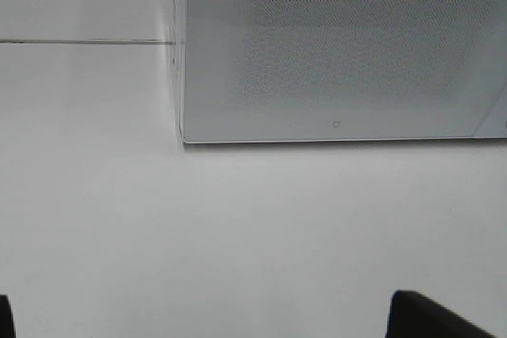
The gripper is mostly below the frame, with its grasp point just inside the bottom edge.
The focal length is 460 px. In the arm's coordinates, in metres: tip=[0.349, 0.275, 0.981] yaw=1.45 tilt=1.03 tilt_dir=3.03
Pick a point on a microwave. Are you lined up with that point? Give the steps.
Microwave: at (348, 70)
Going straight down, the gripper lands: below the image
Gap right in the image ≈ 0.145 m
Gap up in the image ≈ 0.345 m
Image right, in the arm's axes = (cos(yaw), sin(yaw)) = (cos(1.45), sin(1.45)) = (0.121, 0.993)
Image up, in the arm's axes = (-sin(yaw), cos(yaw)) = (-0.993, 0.121)
Move = gap right × image right + gap up × image up = 0.145 × (0.121, 0.993) + 0.345 × (-0.993, 0.121) = (-0.325, 0.186) m
Target = tip + move = (0.349, 0.275) + (-0.325, 0.186) = (0.024, 0.461) m
Distance to move = √((-0.325)² + 0.186²) = 0.374 m
Lined up (within 0.02 m)? 0.374 ≥ 0.02, so no
